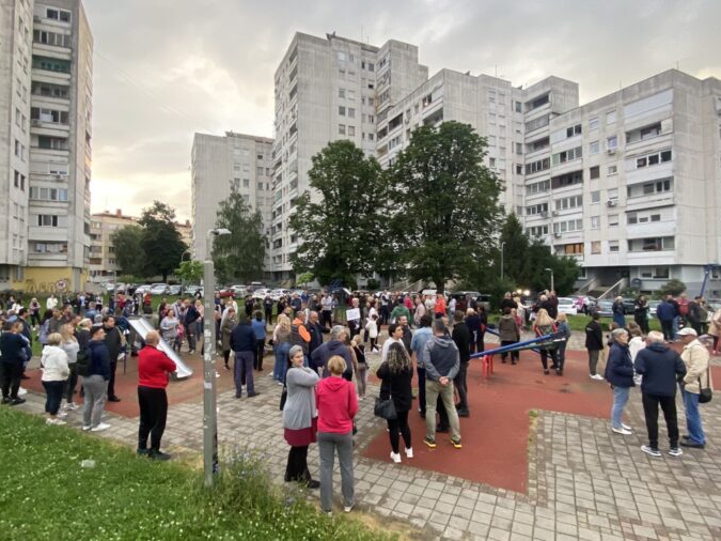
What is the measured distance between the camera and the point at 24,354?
27.5 feet

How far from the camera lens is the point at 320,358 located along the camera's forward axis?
753cm

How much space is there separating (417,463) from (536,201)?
59.1 meters

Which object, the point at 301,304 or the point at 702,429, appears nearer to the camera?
the point at 702,429

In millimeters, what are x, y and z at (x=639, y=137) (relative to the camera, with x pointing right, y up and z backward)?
(31086, 14911, -47461)

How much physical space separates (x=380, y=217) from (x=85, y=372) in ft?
88.7

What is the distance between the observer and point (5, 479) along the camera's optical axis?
5.19 metres

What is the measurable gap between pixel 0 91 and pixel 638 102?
62278mm

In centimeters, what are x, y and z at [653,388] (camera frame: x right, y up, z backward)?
(471, -190, -686)

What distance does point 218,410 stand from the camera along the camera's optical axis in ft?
28.0

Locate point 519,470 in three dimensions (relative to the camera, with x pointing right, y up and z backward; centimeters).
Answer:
(232, -294, -615)

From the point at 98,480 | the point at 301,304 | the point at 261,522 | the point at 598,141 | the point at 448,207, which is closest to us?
the point at 261,522

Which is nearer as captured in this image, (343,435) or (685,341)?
(343,435)

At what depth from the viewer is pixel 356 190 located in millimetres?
32480

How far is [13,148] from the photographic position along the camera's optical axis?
3455cm

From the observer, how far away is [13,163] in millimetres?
34699

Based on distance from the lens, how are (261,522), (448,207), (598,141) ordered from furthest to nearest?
(598,141) → (448,207) → (261,522)

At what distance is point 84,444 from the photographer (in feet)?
20.9

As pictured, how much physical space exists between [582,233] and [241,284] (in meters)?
48.2

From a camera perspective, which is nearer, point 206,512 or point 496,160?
point 206,512

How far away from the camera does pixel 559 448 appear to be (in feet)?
22.9

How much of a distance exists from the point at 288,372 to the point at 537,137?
206ft

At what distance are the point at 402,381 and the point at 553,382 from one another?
699 centimetres
